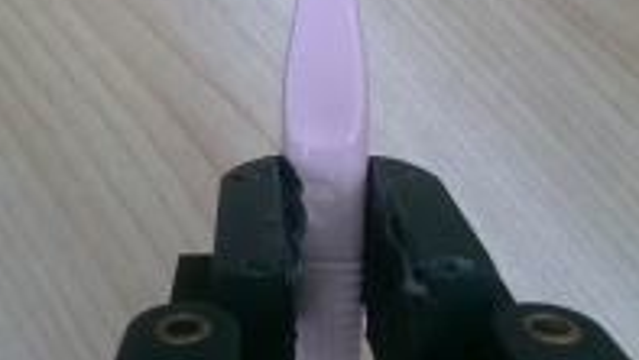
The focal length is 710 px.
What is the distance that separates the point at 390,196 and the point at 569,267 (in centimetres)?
10.1

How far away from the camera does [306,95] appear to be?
87 mm

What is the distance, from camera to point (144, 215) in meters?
0.18

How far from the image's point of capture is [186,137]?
18.1 cm

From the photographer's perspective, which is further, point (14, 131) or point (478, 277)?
point (14, 131)

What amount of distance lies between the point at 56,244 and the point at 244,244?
11.7 cm

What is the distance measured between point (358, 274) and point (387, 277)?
0.01 metres

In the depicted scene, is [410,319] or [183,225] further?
[183,225]

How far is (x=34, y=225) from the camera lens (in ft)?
0.58

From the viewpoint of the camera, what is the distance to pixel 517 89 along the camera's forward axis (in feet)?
0.59

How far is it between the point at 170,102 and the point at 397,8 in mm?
64

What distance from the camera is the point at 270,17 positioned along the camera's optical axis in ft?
0.61

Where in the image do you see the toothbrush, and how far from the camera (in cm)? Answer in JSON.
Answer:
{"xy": [325, 98], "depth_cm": 8.7}

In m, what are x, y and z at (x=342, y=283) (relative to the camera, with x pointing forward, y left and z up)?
(0.091, -0.003, -0.013)

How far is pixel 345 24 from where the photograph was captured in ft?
0.28

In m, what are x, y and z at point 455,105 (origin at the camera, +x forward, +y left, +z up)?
(0.181, -0.034, 0.019)

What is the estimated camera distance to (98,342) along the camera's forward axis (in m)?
0.17
